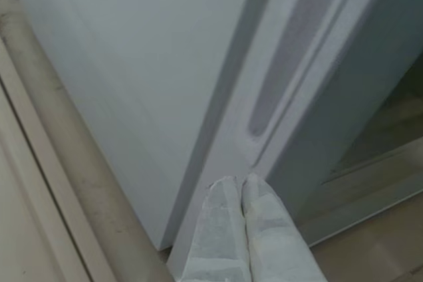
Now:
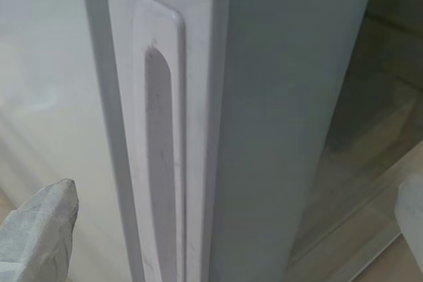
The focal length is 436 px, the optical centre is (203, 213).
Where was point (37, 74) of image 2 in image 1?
out of view
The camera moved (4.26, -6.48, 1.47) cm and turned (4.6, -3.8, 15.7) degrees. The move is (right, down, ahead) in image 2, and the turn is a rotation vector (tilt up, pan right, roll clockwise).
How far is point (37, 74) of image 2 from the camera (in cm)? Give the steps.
Match in image 1: out of view, so can't triangulate
Estimated depth ≈ 18.2 cm
